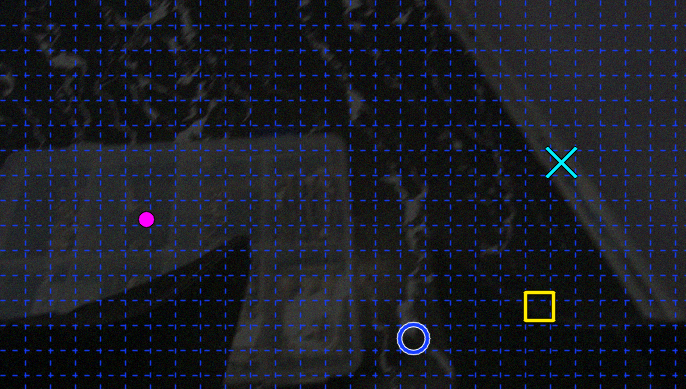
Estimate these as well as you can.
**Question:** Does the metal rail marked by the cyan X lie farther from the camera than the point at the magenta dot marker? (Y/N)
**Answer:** Y

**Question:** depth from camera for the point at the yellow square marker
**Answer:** Somewhere near 7.6 cm.

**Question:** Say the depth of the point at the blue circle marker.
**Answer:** About 21.2 cm from the camera.

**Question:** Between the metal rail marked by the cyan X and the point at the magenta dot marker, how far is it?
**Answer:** About 31.2 cm apart.

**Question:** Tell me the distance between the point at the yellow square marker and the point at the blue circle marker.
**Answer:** Around 15.0 cm.

